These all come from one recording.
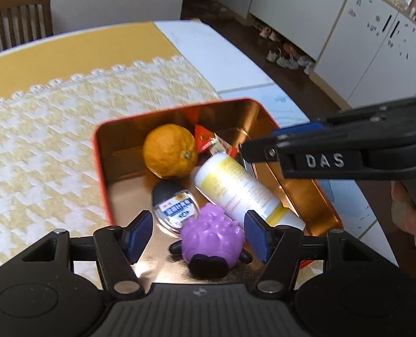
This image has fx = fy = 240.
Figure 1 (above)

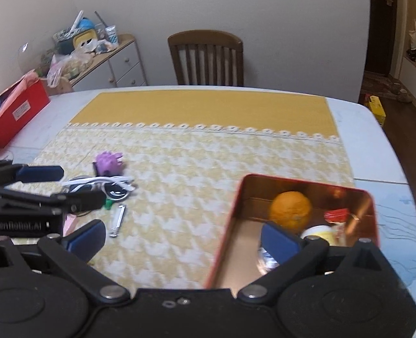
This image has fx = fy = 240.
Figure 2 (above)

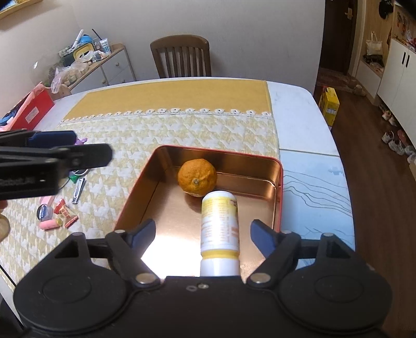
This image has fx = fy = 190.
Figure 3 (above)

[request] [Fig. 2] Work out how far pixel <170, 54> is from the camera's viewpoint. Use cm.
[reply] 124.7
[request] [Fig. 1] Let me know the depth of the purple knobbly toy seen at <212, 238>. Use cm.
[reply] 18.1
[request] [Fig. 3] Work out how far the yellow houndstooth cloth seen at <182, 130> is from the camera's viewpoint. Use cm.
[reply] 39.4
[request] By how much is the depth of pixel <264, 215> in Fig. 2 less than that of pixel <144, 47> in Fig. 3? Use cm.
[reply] 72.4
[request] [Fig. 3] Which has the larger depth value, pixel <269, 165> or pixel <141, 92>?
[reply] pixel <141, 92>
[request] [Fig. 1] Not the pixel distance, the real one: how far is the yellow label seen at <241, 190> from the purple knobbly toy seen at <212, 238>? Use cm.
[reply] 5.1
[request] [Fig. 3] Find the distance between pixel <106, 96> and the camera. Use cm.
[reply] 56.9
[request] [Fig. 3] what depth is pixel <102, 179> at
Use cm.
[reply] 34.2
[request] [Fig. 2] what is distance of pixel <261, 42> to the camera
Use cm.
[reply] 109.7
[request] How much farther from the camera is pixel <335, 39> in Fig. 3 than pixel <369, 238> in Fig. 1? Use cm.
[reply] 138.7
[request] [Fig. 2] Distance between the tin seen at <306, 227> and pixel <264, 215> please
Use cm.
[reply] 6.7
